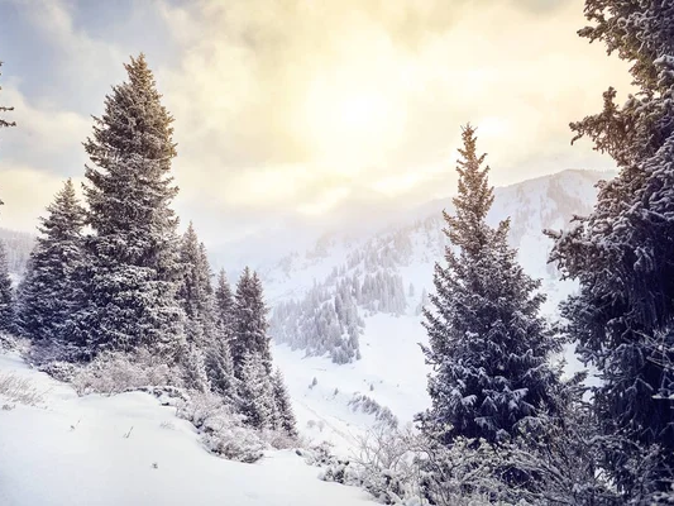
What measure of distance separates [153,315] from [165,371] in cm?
224

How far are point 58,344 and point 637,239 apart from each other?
1823cm

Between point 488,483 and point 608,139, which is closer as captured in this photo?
point 488,483

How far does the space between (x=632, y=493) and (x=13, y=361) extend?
19018 mm

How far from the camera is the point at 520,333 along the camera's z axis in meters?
11.0

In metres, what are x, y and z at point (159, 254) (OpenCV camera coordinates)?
(-7.25, 0.08, 14.77)

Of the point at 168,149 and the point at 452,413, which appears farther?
the point at 168,149

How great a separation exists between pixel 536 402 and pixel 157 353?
13.4 meters

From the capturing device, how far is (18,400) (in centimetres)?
686

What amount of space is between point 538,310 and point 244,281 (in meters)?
20.6

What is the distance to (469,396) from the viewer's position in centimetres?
1021

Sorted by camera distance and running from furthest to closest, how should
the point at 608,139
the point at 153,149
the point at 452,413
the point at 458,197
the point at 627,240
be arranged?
the point at 153,149
the point at 458,197
the point at 452,413
the point at 608,139
the point at 627,240

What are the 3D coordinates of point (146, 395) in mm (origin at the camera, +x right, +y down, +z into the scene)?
(-5243, 3910, 9904)

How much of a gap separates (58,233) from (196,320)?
11350 mm

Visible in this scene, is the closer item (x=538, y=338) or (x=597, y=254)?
(x=597, y=254)

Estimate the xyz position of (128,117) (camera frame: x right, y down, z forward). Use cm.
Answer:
(-862, -562, 1492)

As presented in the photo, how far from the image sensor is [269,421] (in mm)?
19141

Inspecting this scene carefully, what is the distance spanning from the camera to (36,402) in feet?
23.8

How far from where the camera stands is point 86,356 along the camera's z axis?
43.3ft

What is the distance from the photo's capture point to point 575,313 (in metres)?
6.86

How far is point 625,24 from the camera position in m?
6.07

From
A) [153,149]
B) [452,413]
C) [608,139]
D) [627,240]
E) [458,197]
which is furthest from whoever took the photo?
[153,149]

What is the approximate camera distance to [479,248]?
40.8 ft
